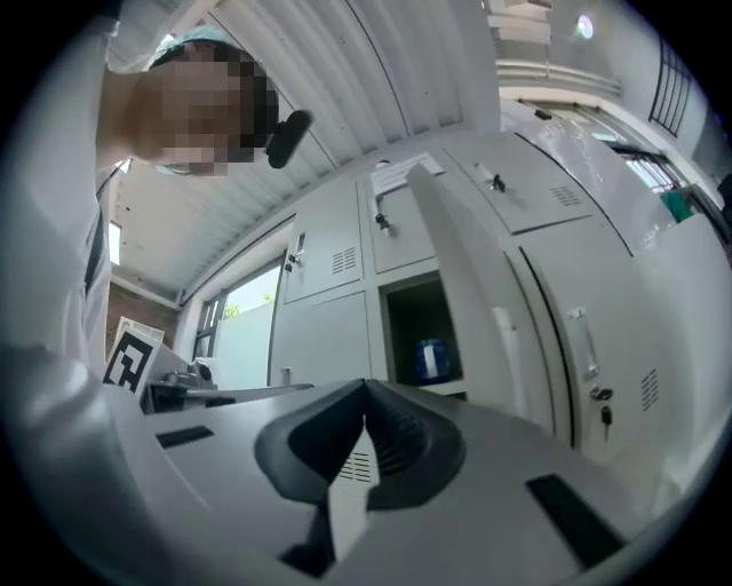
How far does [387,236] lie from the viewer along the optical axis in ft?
1.311

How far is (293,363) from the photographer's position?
1.238 feet

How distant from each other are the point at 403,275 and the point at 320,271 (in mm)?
227

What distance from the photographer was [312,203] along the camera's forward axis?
64.2 cm

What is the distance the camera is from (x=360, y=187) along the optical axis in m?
0.538

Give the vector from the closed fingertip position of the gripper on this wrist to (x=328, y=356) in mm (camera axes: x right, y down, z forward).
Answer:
(-76, 80, 239)

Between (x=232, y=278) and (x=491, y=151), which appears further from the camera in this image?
(x=232, y=278)

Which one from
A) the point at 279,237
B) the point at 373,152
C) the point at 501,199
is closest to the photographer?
the point at 501,199

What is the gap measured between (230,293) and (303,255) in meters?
2.872

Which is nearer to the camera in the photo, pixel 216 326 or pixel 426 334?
pixel 426 334

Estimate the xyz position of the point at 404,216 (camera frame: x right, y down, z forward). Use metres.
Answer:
(0.089, -0.188, 0.402)

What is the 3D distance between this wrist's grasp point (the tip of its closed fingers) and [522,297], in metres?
0.292

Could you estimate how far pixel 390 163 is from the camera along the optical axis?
1.728 feet

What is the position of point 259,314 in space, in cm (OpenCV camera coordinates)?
(-128.8, 25.0, 182.9)

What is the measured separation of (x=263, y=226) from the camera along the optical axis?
1655 millimetres

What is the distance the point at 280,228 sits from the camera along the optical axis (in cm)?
164.4

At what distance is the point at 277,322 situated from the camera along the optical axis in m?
0.455

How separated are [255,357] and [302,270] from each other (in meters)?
1.678

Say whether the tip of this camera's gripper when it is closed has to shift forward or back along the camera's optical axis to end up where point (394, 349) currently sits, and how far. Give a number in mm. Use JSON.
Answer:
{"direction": "forward", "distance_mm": 235}

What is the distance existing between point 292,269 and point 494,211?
22.29 inches

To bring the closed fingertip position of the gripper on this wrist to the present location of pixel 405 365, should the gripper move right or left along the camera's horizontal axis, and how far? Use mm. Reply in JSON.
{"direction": "right", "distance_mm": 85}

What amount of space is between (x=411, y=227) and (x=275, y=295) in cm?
185.1

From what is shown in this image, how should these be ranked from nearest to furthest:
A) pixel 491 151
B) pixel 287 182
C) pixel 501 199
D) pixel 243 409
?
1. pixel 243 409
2. pixel 501 199
3. pixel 491 151
4. pixel 287 182

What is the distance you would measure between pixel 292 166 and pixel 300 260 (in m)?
1.456

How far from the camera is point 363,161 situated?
130.6 centimetres

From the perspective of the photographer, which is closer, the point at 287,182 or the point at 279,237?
the point at 287,182

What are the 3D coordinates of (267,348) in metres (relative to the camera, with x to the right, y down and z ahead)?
(-1.032, 0.566, 1.569)
